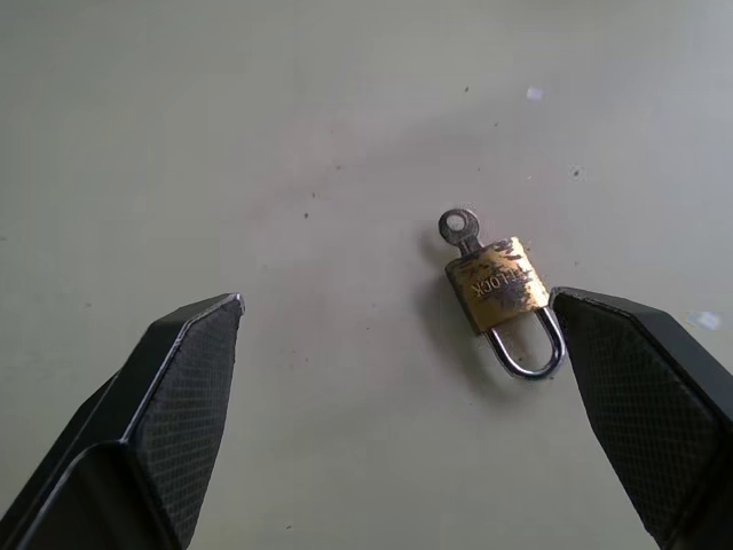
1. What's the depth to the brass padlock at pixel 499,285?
13.0 cm
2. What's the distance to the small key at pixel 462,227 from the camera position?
14.0 cm
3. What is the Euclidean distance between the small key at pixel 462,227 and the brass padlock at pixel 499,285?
2.2 cm
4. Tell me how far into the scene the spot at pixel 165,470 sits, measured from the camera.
6.3 cm
